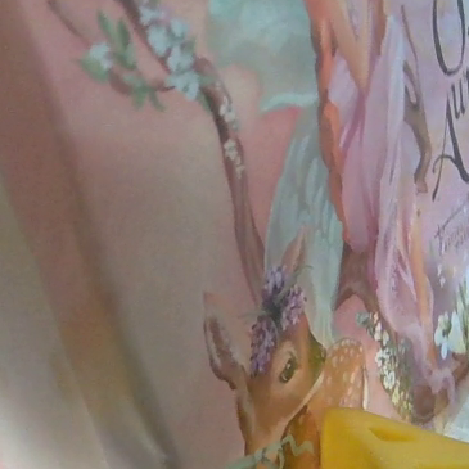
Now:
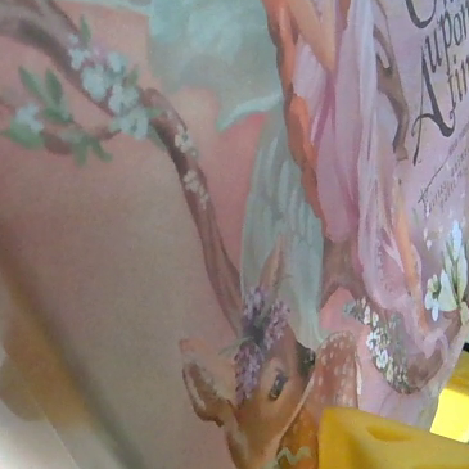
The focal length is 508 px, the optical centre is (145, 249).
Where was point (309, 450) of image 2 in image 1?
moved
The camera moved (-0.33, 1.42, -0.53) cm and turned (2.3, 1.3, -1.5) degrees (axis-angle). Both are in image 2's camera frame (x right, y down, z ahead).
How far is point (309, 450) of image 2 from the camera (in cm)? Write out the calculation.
Same point in image 1: it moved, so can't triangulate
Estimated depth ≈ 9.1 cm
